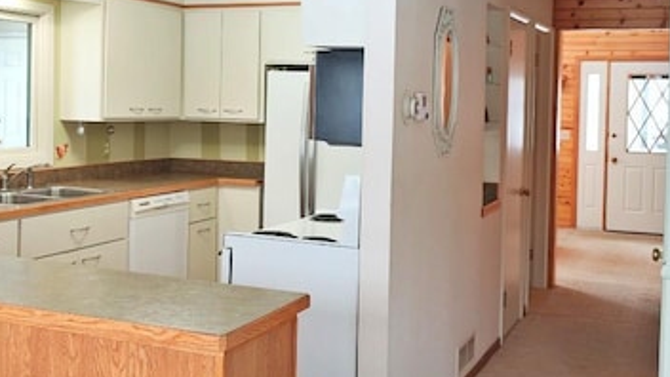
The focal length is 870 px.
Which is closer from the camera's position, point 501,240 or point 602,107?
point 501,240

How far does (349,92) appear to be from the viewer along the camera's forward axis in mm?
3559

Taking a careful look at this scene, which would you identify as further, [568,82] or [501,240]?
[568,82]

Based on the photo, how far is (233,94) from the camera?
586 cm

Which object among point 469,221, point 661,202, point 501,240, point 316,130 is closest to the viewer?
point 316,130

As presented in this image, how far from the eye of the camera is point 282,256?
364 centimetres

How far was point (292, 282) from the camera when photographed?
362cm

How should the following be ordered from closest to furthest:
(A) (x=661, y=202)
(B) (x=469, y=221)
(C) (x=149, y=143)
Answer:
1. (B) (x=469, y=221)
2. (C) (x=149, y=143)
3. (A) (x=661, y=202)

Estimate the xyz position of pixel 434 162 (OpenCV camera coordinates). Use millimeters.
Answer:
(433, -113, 3772)

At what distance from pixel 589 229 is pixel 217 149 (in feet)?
17.7

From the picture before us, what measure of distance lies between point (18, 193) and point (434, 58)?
2.57 m

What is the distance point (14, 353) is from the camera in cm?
226

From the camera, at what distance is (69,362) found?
219 cm

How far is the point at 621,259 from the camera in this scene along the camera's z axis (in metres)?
8.27

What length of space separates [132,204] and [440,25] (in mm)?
2229

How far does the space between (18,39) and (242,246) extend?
237 centimetres

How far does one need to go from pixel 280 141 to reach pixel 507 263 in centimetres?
159

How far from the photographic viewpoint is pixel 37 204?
4.35 metres

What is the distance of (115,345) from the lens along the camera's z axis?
213 centimetres

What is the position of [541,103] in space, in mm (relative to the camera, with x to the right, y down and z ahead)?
(1586, -652, 6667)

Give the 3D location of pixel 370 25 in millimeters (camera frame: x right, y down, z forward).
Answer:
(134, -621, 3286)

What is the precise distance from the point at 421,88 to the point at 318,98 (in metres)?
0.43

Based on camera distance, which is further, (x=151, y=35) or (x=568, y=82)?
(x=568, y=82)
